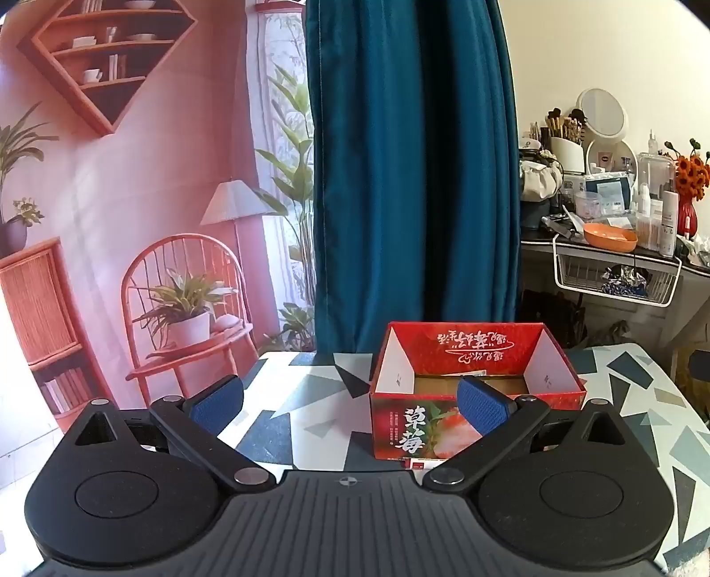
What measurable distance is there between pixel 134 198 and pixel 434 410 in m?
0.852

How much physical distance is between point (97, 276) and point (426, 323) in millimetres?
803

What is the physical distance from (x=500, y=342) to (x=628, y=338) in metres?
0.919

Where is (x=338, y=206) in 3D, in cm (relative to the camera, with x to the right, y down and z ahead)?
(-1.8, -17.4, 60.5)

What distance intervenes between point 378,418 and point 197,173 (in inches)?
32.17

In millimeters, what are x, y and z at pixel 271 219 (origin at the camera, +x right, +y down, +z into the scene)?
(-257, -266, 1066)

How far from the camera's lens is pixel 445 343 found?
1.965ft

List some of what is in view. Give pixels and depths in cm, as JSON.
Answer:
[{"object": "red strawberry box", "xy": [442, 427], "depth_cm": 40.8}]

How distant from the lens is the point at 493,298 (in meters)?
0.723

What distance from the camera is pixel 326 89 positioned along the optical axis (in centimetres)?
49.8

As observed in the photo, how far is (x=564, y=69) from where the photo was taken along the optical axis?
768 millimetres

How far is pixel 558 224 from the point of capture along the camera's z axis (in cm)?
70.4

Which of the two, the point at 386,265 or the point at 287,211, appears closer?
the point at 386,265

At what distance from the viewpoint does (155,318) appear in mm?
829

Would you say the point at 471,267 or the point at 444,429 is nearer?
the point at 444,429

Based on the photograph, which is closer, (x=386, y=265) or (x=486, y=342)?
(x=486, y=342)

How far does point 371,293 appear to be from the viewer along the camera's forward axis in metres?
0.683

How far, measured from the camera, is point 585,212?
721 millimetres
